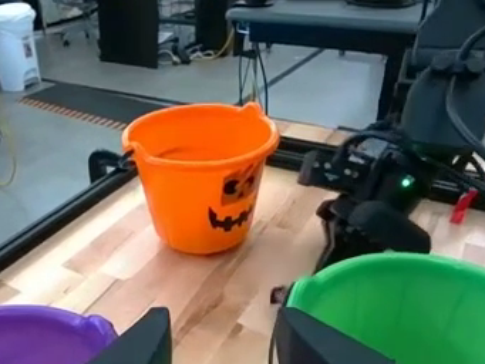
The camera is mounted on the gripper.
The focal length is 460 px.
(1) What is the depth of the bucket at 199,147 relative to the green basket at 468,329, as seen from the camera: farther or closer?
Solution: Farther
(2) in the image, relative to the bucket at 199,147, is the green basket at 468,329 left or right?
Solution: Right
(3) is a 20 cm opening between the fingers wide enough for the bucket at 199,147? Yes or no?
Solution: Yes
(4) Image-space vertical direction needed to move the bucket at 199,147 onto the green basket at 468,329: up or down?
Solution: Down
